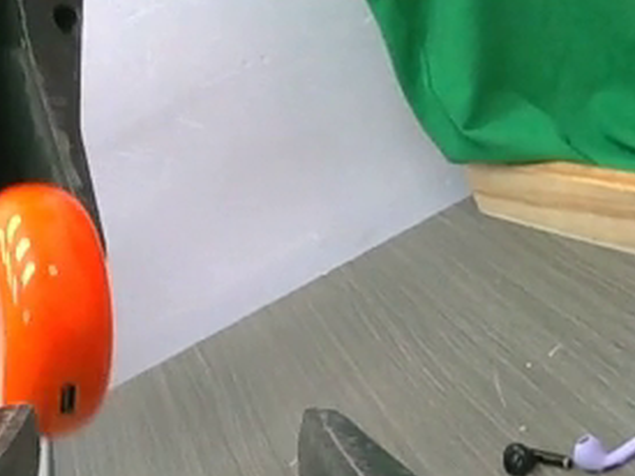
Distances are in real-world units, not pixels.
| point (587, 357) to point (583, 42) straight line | 9 in |
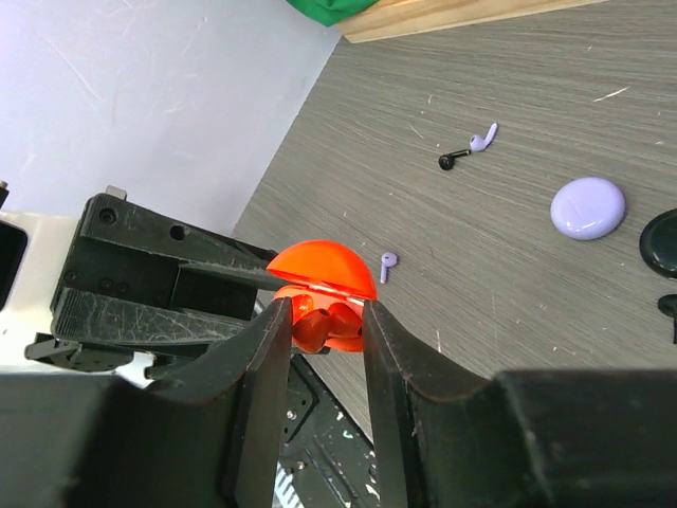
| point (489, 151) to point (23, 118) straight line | 23 in |
